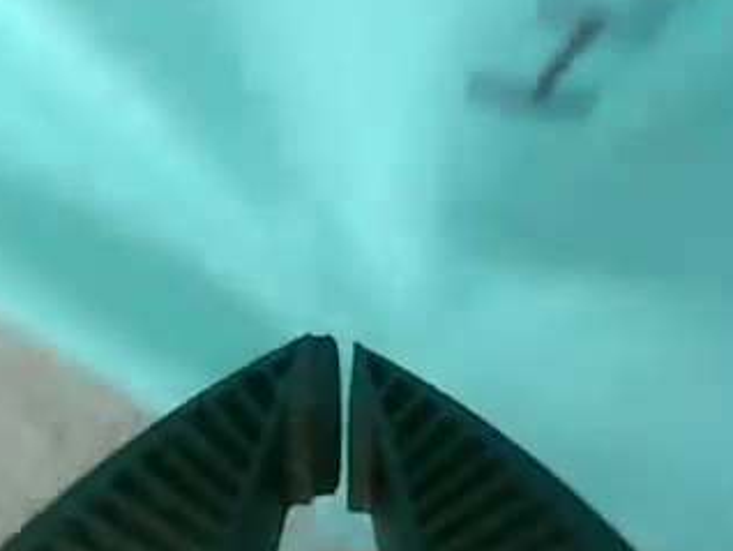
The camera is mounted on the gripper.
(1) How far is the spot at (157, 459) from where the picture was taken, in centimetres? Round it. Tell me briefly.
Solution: Depth: 11cm.
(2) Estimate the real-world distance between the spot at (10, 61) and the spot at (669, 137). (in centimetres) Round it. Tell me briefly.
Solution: Estimated: 9cm.
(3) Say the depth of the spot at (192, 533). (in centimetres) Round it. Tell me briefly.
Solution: Maybe 10cm.
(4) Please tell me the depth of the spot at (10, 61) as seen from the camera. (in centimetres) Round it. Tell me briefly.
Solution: 15cm.
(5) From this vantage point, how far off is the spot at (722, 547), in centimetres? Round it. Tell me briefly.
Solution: Looks like 19cm.
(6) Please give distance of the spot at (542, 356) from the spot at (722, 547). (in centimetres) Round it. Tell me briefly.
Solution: Close to 6cm.
